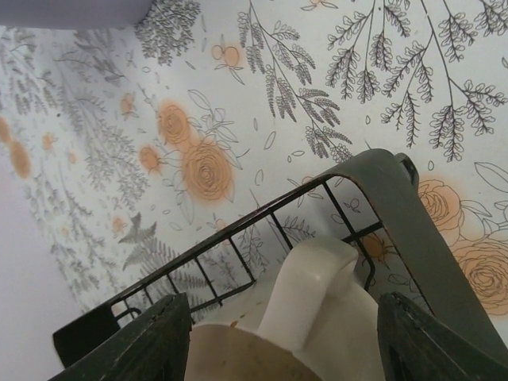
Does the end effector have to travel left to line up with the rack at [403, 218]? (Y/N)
N

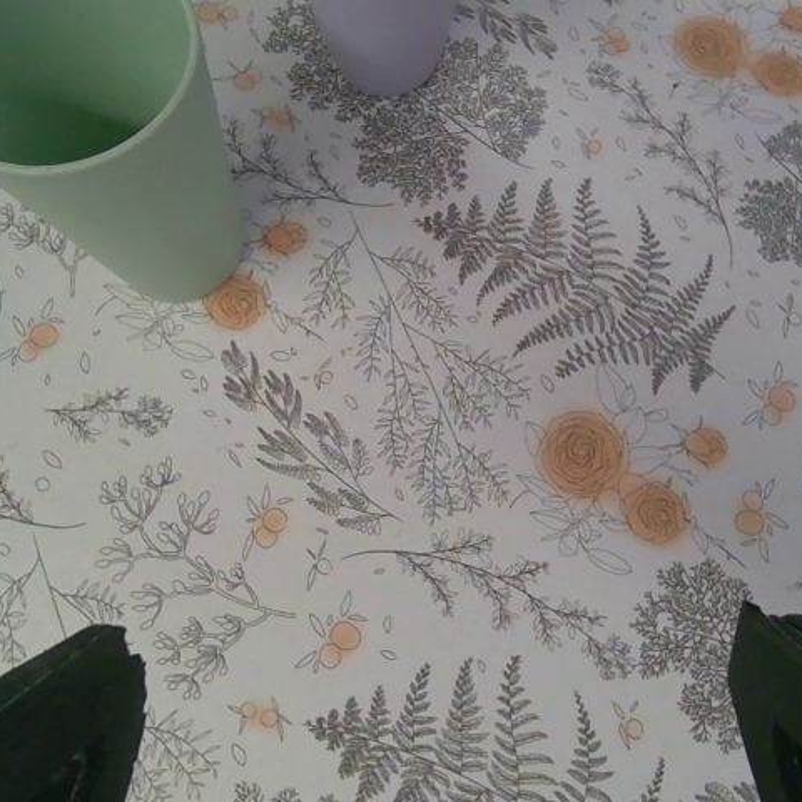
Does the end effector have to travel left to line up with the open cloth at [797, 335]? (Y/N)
N

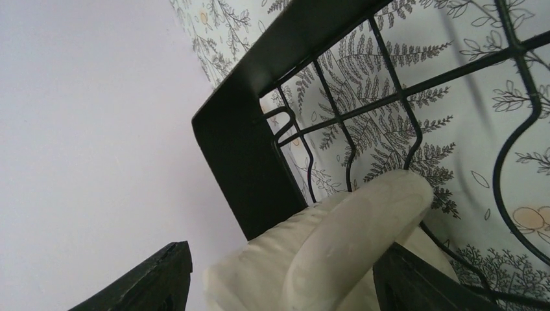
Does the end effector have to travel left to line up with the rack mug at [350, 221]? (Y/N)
N

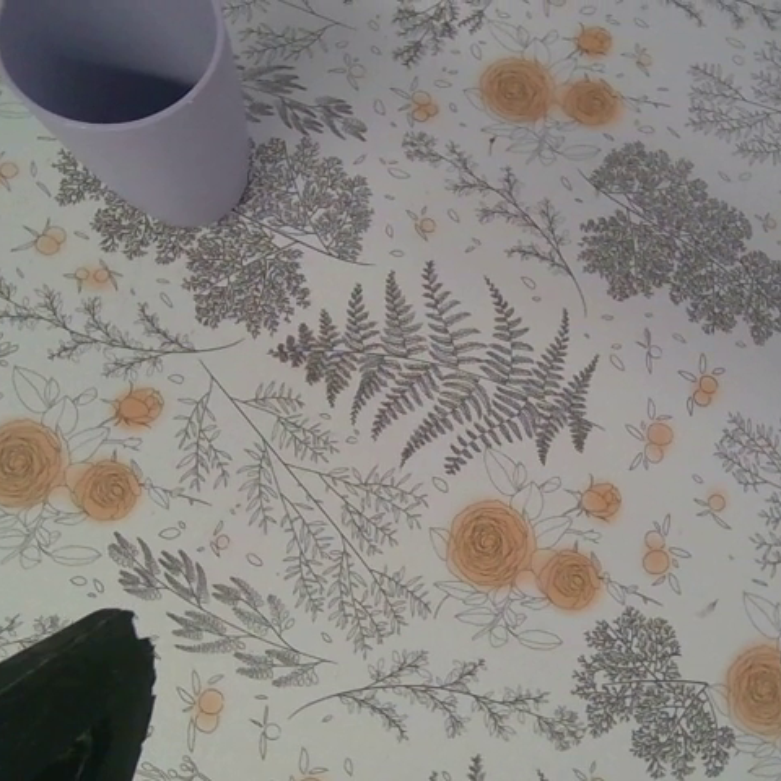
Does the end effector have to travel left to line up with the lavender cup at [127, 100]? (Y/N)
Y

